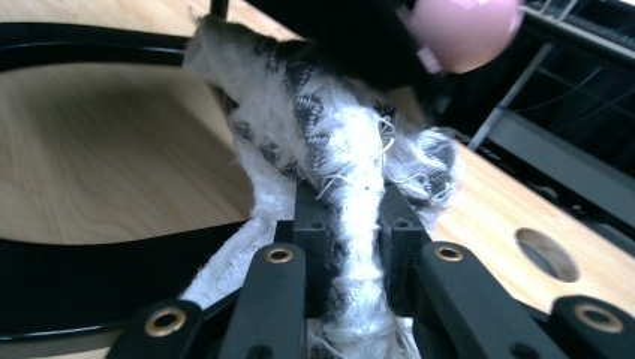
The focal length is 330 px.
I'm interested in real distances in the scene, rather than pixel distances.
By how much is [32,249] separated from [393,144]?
15.4 centimetres

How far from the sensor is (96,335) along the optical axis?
12.1cm

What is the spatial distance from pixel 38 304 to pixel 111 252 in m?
0.031

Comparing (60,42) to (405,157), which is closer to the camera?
(405,157)

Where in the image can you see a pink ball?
(460, 26)

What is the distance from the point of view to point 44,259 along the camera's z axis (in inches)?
5.31

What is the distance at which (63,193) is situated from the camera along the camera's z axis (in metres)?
0.161

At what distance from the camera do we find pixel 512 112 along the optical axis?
1395mm

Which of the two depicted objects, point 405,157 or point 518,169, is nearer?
point 405,157

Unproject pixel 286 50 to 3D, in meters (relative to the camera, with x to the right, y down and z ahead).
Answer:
(-0.009, -0.037, 0.093)

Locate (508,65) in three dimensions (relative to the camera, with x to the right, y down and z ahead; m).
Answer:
(0.837, -0.501, 1.414)

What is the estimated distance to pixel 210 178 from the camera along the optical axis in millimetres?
199

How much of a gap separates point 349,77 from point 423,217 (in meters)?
0.052

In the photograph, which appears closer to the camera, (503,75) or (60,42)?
(60,42)

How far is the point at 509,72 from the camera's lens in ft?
4.562

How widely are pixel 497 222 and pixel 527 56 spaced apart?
1.356m

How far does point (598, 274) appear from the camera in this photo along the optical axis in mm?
249

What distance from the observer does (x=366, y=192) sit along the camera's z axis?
0.084m
